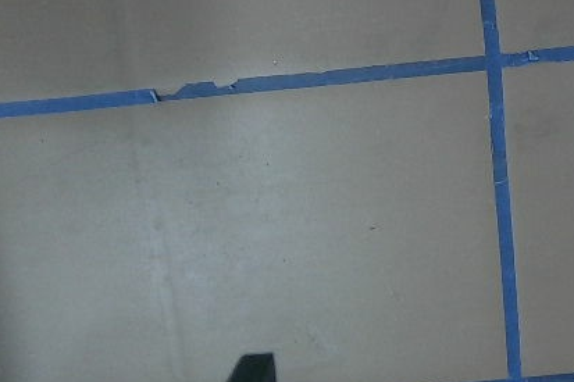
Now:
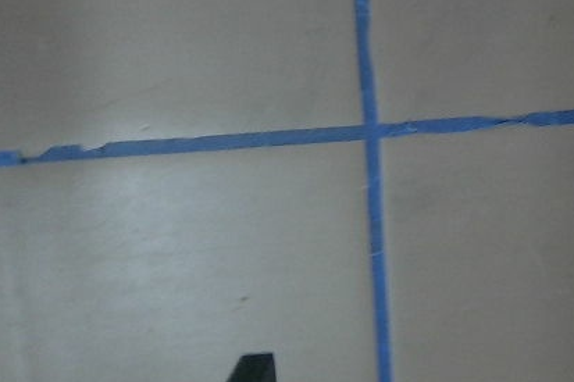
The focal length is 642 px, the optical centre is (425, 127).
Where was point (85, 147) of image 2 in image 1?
[217, 84]
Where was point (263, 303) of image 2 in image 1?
[390, 233]
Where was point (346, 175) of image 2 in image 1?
[469, 106]
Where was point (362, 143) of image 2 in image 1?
[484, 74]
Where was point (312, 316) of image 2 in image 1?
[436, 244]
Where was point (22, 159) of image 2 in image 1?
[158, 97]
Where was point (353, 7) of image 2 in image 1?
out of view
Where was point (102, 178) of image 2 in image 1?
[236, 114]
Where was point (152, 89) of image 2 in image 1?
[282, 26]
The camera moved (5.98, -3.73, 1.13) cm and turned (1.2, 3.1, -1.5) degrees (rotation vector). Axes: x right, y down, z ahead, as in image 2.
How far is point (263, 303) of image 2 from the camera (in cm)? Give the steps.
In image 1: (390, 233)
Lens distortion: small
Without the rotation = (390, 233) rotated by (-1.2, -3.1, 1.5) degrees = (352, 246)
Parallax in x = 352 − 263 = 89 px
Pixels from centre = 352 − 425 = -73 px
Depth = (focal length × move right − pixels from centre × move ahead) / parallax = (642 × 5.98 − (-73) × 1.13) / 89 = (3839.16 − (-82.49)) / 89 = 3921.65 / 89 = 44.1 cm
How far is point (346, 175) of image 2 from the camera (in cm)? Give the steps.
In image 1: (469, 106)
Lens distortion: small
Without the rotation = (469, 106) rotated by (-1.2, -3.1, 1.5) degrees = (435, 120)
Parallax in x = 435 − 346 = 89 px
Pixels from centre = 435 − 425 = 10 px
Depth = (focal length × move right − pixels from centre × move ahead) / parallax = (642 × 5.98 − 10 × 1.13) / 89 = (3839.16 − 11.3) / 89 = 3827.86 / 89 = 43.0 cm
